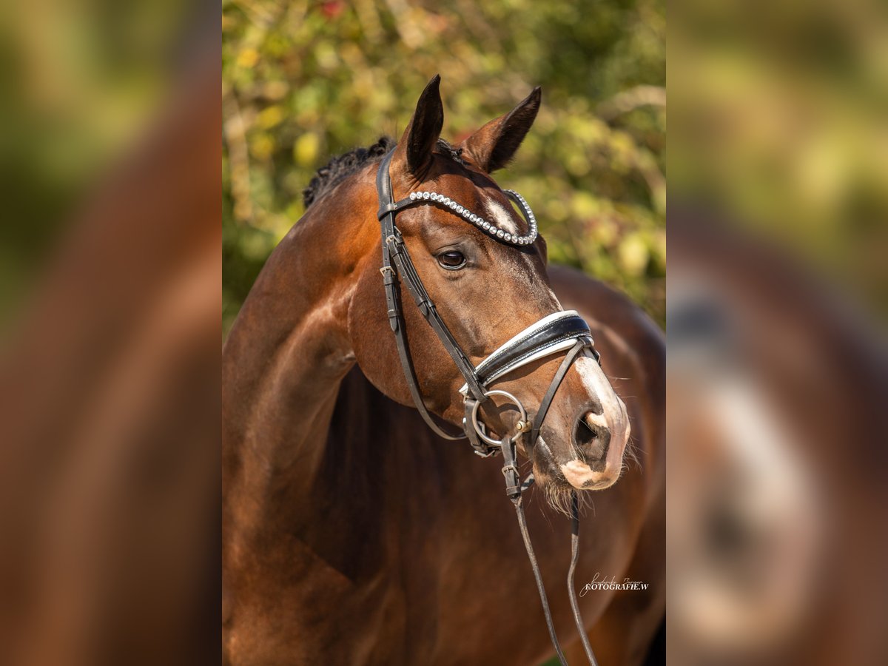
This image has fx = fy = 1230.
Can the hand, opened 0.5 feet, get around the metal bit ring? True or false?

true

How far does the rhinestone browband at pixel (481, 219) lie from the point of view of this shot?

The rhinestone browband at pixel (481, 219) sits about 5.6 feet away.

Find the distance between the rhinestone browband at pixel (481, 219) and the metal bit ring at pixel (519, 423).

My estimate is 0.9 feet.

